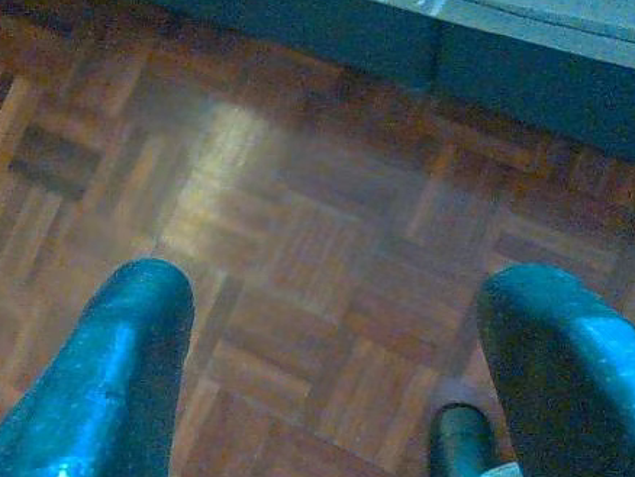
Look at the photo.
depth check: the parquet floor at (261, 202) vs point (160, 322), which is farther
The parquet floor at (261, 202).
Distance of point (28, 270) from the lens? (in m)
0.761 m.
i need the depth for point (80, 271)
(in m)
0.749 m.
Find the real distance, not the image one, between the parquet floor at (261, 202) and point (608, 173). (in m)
0.402 m.
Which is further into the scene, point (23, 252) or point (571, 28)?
Point (23, 252).
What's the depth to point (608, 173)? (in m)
0.680 m.
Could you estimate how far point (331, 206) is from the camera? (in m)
0.715 m.
